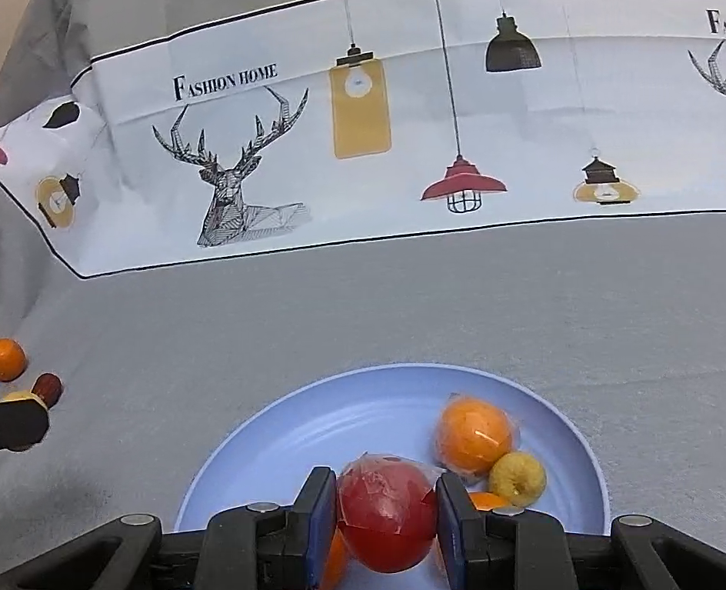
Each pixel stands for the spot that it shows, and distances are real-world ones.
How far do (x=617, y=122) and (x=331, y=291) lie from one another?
0.344m

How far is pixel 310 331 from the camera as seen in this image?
0.424m

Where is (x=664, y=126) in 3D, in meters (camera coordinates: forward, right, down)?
(0.525, 0.309, -0.182)

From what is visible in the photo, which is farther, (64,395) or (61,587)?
(64,395)

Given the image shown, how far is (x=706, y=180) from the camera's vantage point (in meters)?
0.494

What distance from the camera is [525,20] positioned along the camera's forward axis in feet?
1.807

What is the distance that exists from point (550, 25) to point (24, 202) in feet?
1.919

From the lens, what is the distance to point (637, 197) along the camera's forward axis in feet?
1.623

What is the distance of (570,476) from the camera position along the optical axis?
0.818 ft

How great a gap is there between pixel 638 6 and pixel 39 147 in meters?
0.693

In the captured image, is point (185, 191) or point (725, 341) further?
point (185, 191)

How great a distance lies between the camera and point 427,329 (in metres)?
0.397

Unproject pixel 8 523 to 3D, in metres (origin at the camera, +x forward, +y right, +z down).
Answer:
(0.301, -0.232, 0.141)

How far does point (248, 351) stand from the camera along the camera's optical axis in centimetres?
41.8

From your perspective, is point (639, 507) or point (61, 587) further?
point (639, 507)

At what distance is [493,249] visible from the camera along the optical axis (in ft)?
1.543

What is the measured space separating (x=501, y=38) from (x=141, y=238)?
45.0 centimetres

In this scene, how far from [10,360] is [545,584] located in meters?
0.506

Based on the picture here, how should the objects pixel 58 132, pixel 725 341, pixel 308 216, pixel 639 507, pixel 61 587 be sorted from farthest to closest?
pixel 58 132
pixel 308 216
pixel 725 341
pixel 639 507
pixel 61 587

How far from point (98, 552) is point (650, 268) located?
0.424 m

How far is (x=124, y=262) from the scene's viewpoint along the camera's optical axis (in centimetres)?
59.4

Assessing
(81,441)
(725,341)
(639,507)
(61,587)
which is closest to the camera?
(61,587)

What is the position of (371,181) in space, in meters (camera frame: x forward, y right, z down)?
(0.584, 0.008, -0.116)
